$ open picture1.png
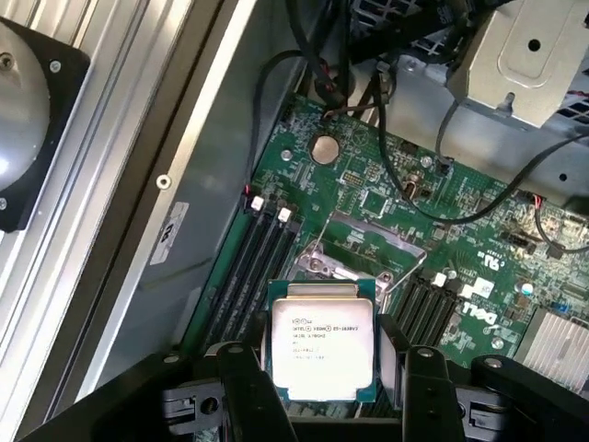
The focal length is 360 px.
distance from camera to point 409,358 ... 10 cm
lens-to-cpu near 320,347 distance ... 14 cm
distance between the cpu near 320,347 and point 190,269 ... 11 cm
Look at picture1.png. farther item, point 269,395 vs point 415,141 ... Point 415,141
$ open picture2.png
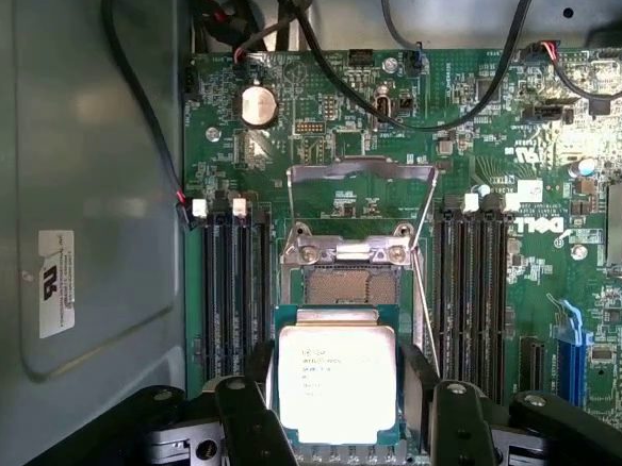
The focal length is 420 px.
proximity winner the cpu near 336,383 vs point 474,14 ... The cpu near 336,383
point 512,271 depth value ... 22 cm
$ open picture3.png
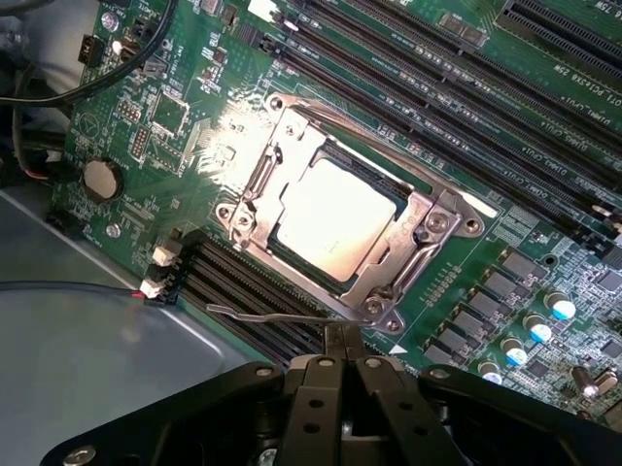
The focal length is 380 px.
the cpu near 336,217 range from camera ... 16 cm
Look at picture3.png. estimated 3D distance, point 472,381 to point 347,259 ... 7 cm
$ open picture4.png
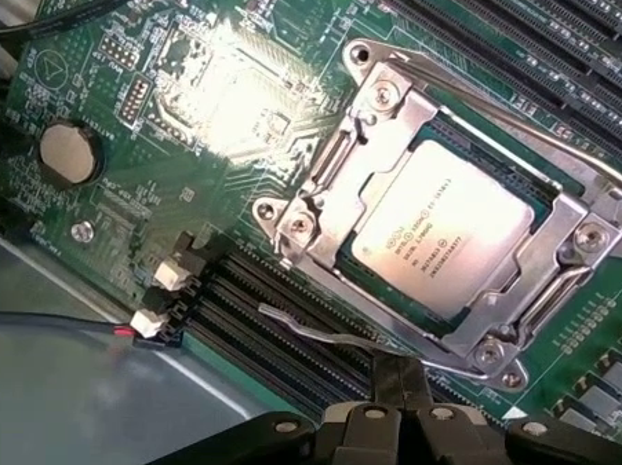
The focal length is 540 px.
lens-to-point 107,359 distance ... 19 cm
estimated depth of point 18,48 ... 20 cm
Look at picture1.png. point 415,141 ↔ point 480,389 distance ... 21 cm
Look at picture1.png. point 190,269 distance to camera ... 22 cm
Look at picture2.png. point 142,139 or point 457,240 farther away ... Point 457,240
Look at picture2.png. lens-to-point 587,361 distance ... 23 cm
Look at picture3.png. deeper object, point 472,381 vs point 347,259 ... Point 347,259
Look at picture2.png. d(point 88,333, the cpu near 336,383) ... 8 cm
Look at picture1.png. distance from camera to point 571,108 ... 25 cm
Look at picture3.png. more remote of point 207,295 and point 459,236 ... Point 207,295
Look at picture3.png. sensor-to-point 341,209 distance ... 16 cm
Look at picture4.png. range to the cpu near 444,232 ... 15 cm
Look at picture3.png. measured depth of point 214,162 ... 18 cm
